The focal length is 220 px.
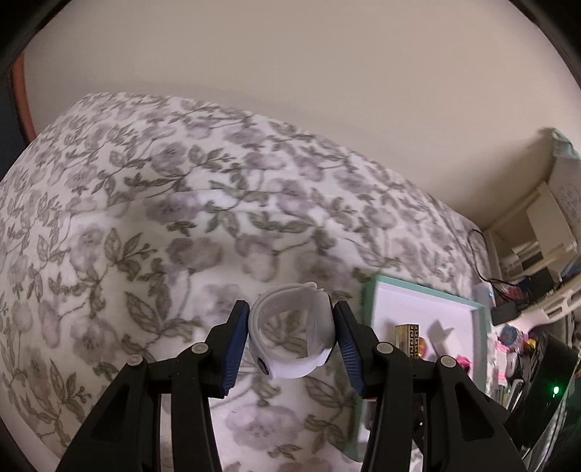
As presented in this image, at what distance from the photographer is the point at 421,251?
339mm

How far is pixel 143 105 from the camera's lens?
0.33 meters

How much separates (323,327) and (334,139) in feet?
1.34

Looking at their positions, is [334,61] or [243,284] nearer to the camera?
[243,284]

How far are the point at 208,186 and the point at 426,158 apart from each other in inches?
17.53

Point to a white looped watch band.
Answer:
(291,338)

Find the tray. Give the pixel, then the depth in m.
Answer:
(418, 294), 0.283 m

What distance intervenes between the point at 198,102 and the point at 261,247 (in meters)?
0.37

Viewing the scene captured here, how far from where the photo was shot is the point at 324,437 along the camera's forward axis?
0.584 ft

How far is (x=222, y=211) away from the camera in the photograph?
268 millimetres

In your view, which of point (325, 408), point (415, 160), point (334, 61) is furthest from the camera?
point (415, 160)

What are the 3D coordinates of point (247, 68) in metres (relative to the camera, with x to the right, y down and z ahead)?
(-0.082, -0.352, 0.321)

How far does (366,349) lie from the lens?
0.08 m

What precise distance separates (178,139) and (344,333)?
0.38 m

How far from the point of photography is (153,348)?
178 millimetres

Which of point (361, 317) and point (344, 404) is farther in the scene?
point (361, 317)

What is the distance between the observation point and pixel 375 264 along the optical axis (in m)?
0.29

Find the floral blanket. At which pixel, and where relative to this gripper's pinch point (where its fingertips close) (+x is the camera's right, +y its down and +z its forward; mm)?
(145,225), offset (-176, -64, 101)

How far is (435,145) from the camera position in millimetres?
367

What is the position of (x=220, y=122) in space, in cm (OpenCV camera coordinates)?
(-12.9, -23.9, 35.5)
